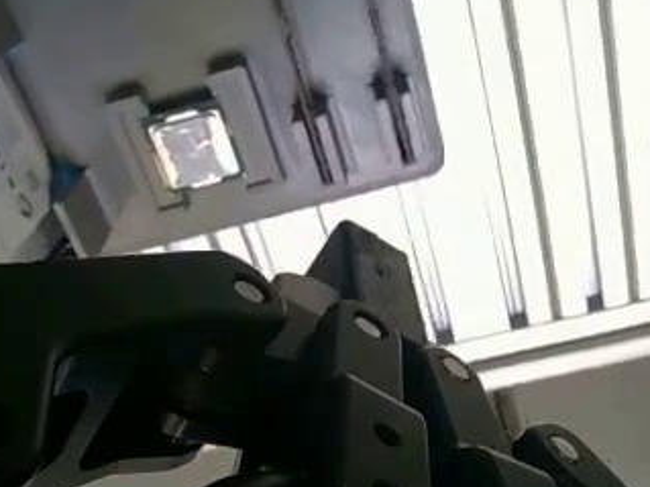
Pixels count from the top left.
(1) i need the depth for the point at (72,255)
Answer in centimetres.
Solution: 35.9 centimetres.
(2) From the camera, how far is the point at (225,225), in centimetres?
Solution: 38.1 centimetres.
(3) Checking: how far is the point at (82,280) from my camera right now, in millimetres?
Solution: 96 millimetres.
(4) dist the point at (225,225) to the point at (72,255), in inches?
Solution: 2.8 inches.
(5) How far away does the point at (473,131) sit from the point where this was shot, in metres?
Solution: 0.368 metres.
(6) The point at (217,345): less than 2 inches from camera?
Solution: Nope.
